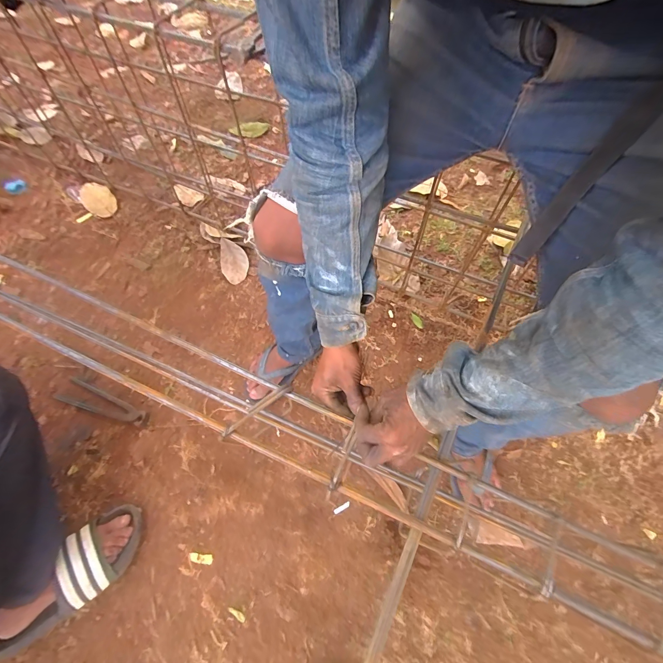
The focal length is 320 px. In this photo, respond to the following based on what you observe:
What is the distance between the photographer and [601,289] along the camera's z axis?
24.1 cm

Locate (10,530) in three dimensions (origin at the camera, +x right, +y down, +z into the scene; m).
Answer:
(-0.522, 0.323, 0.525)

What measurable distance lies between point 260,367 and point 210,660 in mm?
547

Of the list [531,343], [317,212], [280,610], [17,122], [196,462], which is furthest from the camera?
[17,122]

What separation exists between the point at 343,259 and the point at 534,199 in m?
0.242

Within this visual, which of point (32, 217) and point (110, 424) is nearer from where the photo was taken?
point (110, 424)

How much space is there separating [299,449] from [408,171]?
603 millimetres

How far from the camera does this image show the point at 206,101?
132.5 centimetres

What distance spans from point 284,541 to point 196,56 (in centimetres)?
197.5

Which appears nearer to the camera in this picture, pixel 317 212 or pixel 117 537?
pixel 317 212

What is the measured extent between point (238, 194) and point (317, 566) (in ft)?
3.496

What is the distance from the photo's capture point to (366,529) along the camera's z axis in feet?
2.211

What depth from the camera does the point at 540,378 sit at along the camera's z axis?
271 mm

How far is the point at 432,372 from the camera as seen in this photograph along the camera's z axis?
37.4 cm

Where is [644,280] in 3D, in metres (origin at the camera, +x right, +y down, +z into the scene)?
(0.201, -0.033, 0.208)

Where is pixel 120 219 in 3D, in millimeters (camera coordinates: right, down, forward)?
(-664, -352, 1021)

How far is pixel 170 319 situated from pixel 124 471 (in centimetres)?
38.1

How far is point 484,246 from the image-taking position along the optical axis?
0.997 m

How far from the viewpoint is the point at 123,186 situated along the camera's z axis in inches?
42.29

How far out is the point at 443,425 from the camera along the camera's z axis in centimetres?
36.2

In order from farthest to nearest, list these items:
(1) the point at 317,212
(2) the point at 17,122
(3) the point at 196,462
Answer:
(2) the point at 17,122
(3) the point at 196,462
(1) the point at 317,212

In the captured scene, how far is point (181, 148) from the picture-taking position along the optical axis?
119.9cm

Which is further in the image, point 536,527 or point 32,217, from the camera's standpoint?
point 32,217
